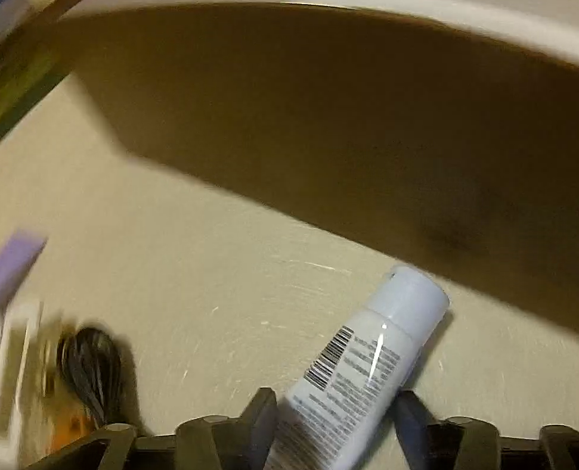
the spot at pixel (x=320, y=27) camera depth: 11.0 cm
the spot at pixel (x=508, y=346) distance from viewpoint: 15.8 cm
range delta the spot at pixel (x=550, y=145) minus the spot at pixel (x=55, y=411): -8.2 cm
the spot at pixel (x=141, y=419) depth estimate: 18.2 cm
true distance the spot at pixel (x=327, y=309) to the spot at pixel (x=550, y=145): 11.9 cm
